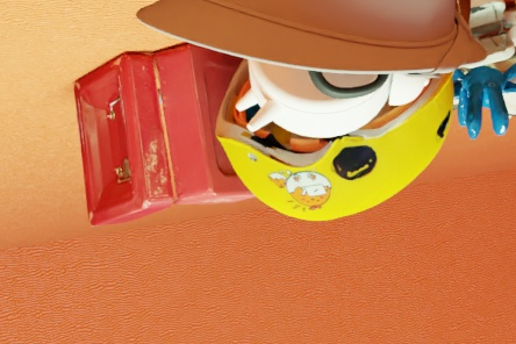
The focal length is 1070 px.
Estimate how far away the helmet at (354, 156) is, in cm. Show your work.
Opposite edges: (216, 136), (443, 144)
Actual span ~ 22.1 cm
Apparent span = sqrt((443 - 216)**2 + (144 - 136)**2) = 227 px
Depth = focal length * actual span / apparent span = 1070 * 22.1 / 227 = 104.2 cm
